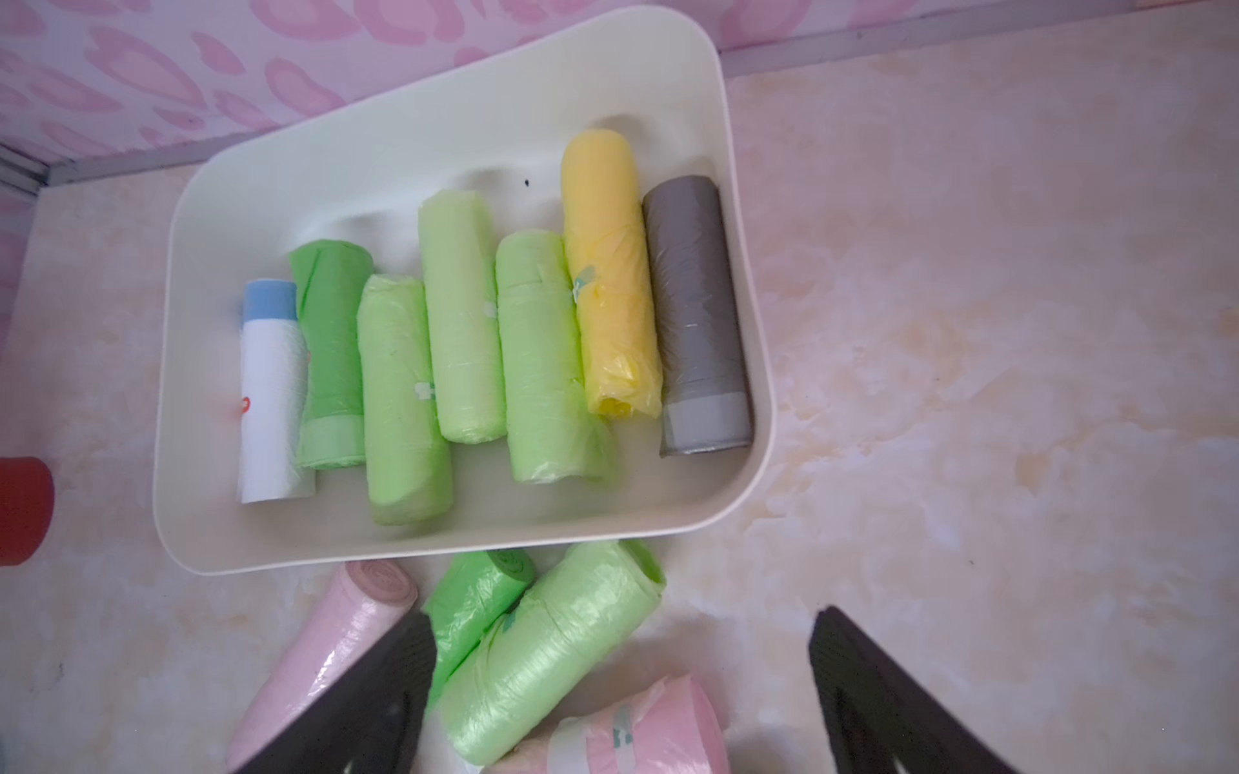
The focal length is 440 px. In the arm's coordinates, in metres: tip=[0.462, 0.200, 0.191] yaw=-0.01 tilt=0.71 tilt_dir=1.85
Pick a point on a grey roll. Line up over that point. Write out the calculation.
Grey roll: at (698, 313)
Spot straight below the gripper: (684, 542)
Gap right in the image ≈ 0.014 m
Gap up in the image ≈ 0.117 m
Image right, in the arm's axes = (cos(yaw), sin(yaw)) = (cos(-0.01), sin(-0.01)) = (1.000, -0.010)
Image up, in the arm's axes = (-sin(yaw), cos(yaw)) = (0.010, 1.000)
Move = gap right × image right + gap up × image up = 0.014 × (1.000, -0.010) + 0.117 × (0.010, 1.000) = (0.015, 0.117) m
Target = tip + move = (0.462, 0.200) + (0.015, 0.117) = (0.477, 0.317) m
Length of the move = √(0.015² + 0.117²) = 0.118 m
Lined up before moving (within 0.02 m)? 0.118 ≥ 0.02, so no
